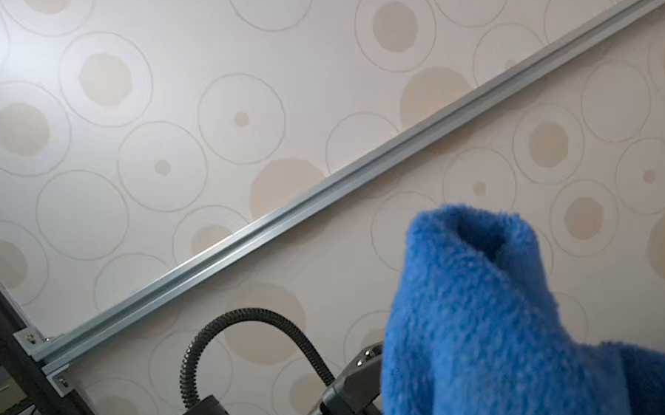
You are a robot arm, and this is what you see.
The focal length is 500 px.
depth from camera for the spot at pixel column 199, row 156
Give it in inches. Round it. about 28 inches
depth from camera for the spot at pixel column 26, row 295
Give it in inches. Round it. about 29 inches
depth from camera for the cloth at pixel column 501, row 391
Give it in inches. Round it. about 3 inches
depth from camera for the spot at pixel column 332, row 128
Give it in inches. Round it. about 27 inches
